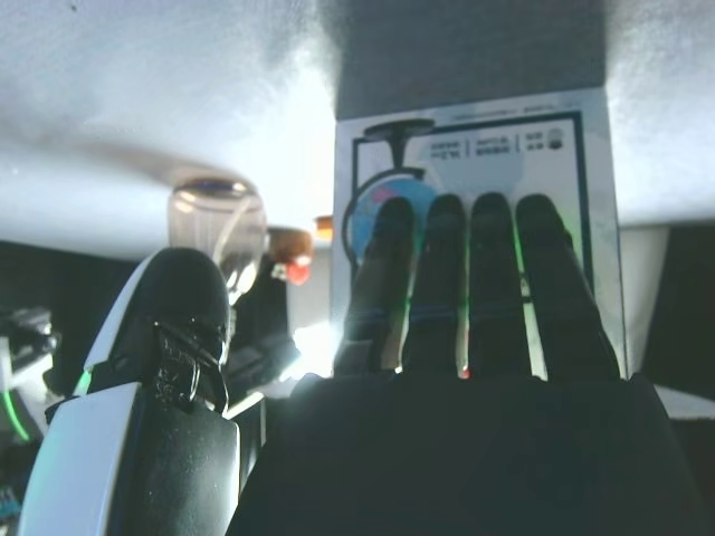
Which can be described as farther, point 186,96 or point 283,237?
point 283,237

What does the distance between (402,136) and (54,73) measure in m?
0.17

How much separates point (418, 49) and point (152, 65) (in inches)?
4.57

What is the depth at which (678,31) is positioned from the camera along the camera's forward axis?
135 mm

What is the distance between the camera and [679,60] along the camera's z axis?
152 millimetres

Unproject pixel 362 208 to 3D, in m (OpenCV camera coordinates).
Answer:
(-0.009, -0.034, 0.189)

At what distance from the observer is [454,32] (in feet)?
0.45

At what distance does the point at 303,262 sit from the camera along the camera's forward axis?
0.51 metres

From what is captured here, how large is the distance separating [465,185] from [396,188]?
0.117ft

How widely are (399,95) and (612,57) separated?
0.10 meters

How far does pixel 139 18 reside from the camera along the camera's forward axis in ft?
0.41

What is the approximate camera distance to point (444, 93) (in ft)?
0.58

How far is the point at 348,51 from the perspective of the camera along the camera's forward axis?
0.15 metres

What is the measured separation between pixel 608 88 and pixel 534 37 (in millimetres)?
63

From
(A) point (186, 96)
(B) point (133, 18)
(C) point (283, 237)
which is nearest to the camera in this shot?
(B) point (133, 18)

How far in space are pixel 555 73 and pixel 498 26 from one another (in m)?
0.05

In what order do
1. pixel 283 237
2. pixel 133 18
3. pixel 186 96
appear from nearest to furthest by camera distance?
pixel 133 18 < pixel 186 96 < pixel 283 237

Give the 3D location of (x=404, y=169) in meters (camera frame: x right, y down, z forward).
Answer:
(0.013, -0.054, 0.186)

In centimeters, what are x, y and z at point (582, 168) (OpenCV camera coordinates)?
(9.8, -5.0, 16.7)

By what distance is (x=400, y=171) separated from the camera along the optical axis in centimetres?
18.6

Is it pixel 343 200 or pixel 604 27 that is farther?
pixel 343 200

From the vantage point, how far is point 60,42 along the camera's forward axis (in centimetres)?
13.3

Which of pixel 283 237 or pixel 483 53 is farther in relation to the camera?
pixel 283 237
